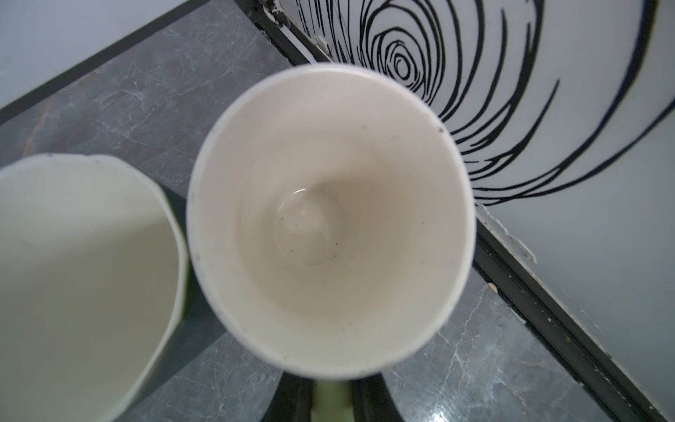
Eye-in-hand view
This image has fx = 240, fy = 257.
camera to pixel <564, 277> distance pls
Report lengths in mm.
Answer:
206
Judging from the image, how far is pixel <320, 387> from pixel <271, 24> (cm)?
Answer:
34.3
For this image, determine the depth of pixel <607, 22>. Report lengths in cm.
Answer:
10.5
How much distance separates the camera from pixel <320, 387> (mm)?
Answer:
65
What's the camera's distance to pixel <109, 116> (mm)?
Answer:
210
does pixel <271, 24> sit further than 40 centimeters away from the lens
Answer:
No.
